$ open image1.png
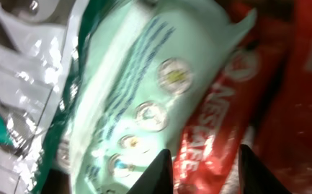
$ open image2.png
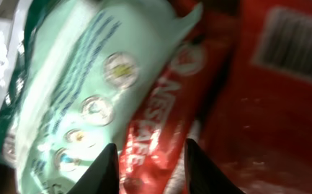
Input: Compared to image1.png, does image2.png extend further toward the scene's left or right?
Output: Right.
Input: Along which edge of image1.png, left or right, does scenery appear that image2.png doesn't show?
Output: Left.
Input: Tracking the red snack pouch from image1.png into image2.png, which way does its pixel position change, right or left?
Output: Left.
